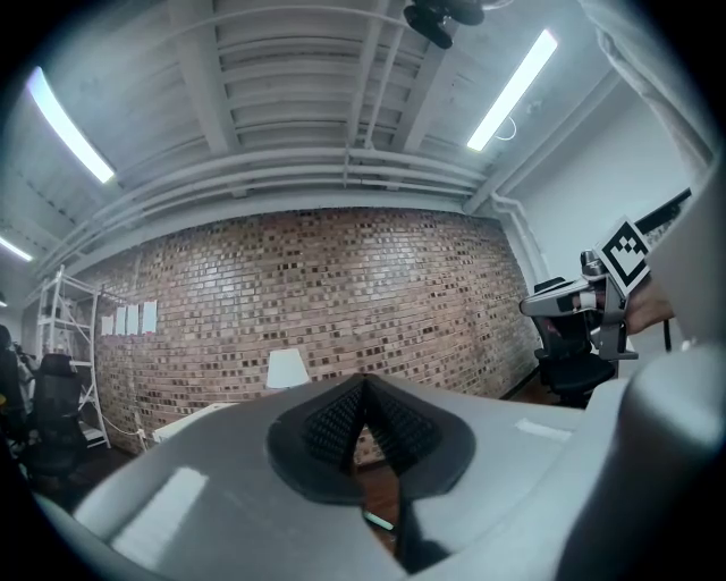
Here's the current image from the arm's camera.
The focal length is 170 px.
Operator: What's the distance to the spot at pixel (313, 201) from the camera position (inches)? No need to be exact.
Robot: The depth is 63 in.
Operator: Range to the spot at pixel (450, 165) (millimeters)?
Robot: That's 1471 mm.
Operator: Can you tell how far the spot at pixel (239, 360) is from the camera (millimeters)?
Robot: Somewhere near 1060 mm.
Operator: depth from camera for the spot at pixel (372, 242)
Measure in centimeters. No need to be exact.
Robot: About 158 cm.
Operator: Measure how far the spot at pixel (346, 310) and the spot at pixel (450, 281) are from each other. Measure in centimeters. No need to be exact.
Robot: ~111 cm
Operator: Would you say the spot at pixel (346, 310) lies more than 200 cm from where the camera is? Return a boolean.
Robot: False
